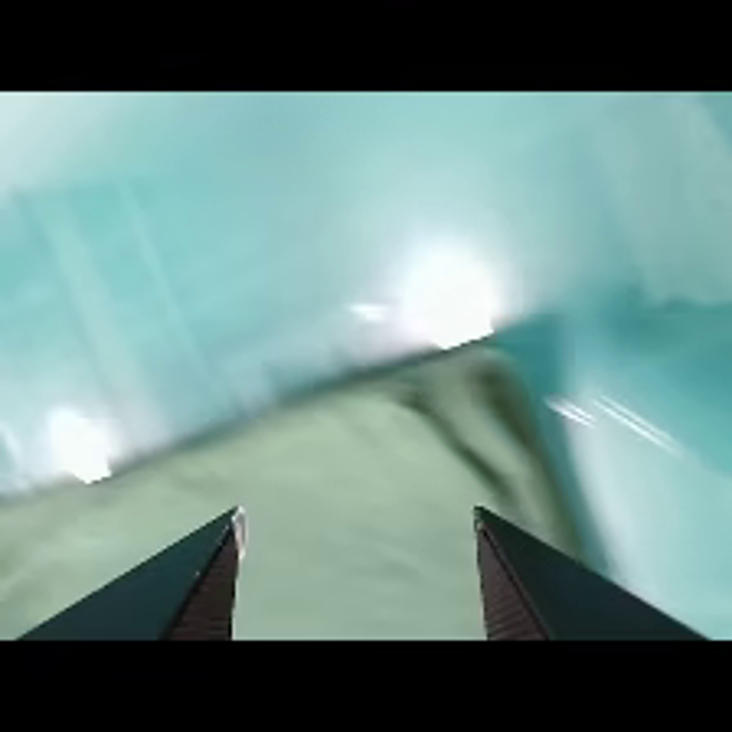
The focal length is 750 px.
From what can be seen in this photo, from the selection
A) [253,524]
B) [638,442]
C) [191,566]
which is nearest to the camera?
[191,566]

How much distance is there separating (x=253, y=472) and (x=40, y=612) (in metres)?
0.178

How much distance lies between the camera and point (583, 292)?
0.217 meters

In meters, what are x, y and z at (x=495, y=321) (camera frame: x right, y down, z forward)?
(0.055, -0.026, 0.233)

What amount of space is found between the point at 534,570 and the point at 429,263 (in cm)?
11.6

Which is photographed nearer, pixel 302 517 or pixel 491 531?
pixel 491 531

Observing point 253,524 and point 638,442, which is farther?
point 253,524

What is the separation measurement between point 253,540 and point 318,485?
0.148ft

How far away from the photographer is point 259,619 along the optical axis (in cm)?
32.3

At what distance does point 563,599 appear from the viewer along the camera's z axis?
0.139 m

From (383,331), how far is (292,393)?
4.6cm

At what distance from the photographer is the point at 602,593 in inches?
5.57

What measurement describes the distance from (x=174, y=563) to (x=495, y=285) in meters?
0.130

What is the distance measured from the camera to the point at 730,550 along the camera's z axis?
0.220m

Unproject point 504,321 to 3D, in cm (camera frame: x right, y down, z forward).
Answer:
(5.8, -2.6, 23.1)

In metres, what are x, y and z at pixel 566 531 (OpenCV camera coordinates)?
(0.080, 0.040, 0.242)

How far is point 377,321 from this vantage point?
252mm

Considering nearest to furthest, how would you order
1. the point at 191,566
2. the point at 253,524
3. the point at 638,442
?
the point at 191,566, the point at 638,442, the point at 253,524

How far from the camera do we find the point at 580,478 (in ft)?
0.769

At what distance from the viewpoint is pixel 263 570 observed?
313mm

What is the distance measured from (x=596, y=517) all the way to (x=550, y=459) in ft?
0.076

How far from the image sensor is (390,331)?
25.1 centimetres

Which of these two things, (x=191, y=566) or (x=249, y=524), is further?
(x=249, y=524)
